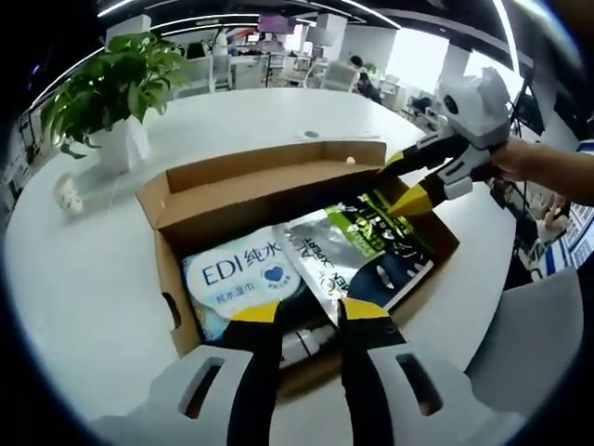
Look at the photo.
> Can you tell how far the point at 281,70 is from the camera? Use a full sentence.
In camera coordinates, the point at 281,70 has a depth of 3.659 m.
> Are the camera and the point at 295,343 less than 0.2 m apart?
yep
> From where this photo was taken, how far away is the white wipes pack located at 239,280? Use a full sentence.
The z-distance from the camera to the white wipes pack located at 239,280 is 0.151 m.
> Give me the depth of the point at 290,290. Use a full sentence.
Looking through the camera, the point at 290,290 is about 0.152 m away.
> Identify the one closer to the camera: the point at 200,65 or the point at 418,205. Use a full sentence.
In the comparison between the point at 200,65 and the point at 418,205, the closer to the camera is the point at 418,205.
> Judging from the image, how far is the white wipes pack located at 239,280 from the point at 200,65? Use a full sentence.
Measured point to point, the white wipes pack located at 239,280 and the point at 200,65 are 2.372 m apart.
> How far off is the point at 431,87 from whoever took this picture? Use a full sentence.
From the look of it, the point at 431,87 is 3.182 m from the camera.
> How far is the point at 315,60 from me, looking through this camera? Use a full sentence.
From the viewpoint of this photo, the point at 315,60 is 2.774 m away.
